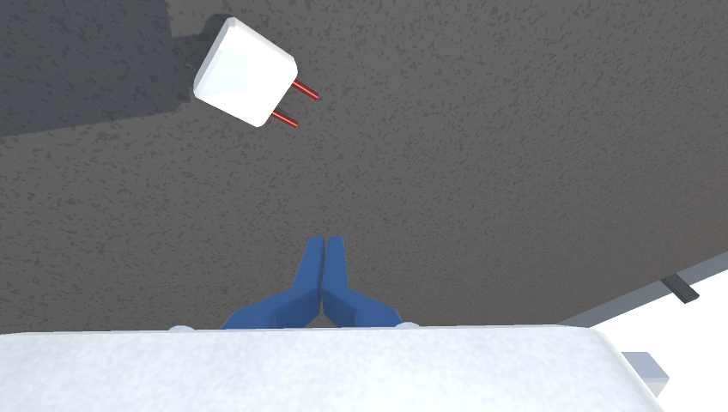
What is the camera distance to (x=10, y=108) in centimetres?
14.8

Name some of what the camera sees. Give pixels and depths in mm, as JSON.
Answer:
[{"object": "plug", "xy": [247, 75], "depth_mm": 149}]

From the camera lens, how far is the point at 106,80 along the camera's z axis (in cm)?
15.1

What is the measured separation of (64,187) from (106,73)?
0.072 metres

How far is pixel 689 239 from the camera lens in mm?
532

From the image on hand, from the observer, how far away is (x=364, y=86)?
190 mm

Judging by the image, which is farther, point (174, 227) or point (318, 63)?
point (174, 227)

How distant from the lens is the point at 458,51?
0.629 feet

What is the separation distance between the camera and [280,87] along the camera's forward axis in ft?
0.514

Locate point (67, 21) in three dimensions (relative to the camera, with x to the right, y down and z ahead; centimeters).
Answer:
(-11.5, -7.2, 13.3)

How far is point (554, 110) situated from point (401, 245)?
16.0 cm

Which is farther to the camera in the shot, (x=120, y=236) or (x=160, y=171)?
(x=120, y=236)

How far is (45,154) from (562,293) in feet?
2.013

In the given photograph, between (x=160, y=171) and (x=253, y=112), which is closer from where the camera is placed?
(x=253, y=112)

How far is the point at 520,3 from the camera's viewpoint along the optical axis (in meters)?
0.183

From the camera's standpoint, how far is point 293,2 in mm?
151

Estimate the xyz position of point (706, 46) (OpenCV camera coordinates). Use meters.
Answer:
(0.245, -0.114, 0.246)
